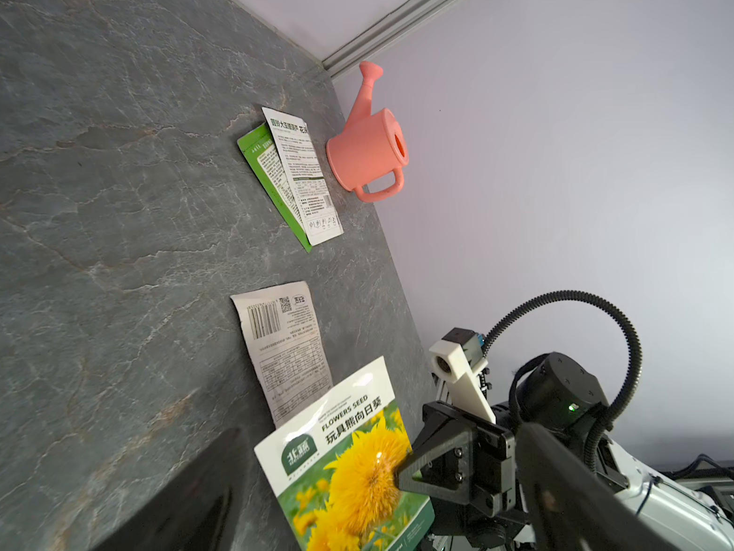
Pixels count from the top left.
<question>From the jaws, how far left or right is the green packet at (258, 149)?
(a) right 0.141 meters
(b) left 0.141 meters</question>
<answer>(b)</answer>
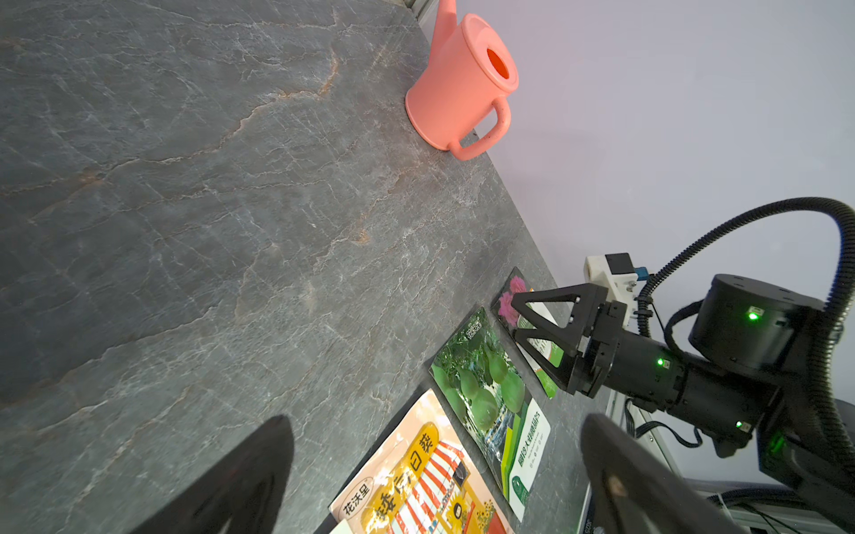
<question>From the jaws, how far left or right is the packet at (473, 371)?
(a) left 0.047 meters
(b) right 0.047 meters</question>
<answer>(b)</answer>
